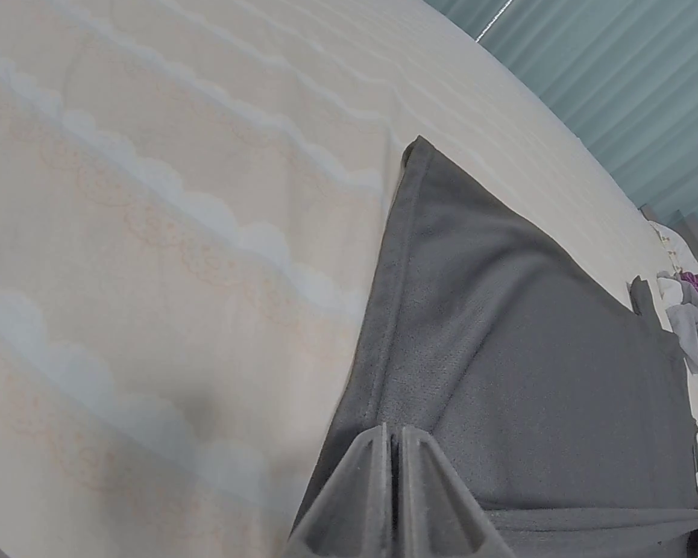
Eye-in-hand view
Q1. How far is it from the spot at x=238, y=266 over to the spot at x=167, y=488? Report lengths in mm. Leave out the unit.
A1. 82

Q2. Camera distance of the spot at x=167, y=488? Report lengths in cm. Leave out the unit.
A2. 7.7

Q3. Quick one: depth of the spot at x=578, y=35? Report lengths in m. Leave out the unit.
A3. 0.923

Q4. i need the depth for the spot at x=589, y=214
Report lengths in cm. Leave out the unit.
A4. 43.1

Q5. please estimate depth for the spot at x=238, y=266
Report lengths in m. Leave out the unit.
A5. 0.123

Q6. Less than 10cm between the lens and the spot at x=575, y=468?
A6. no

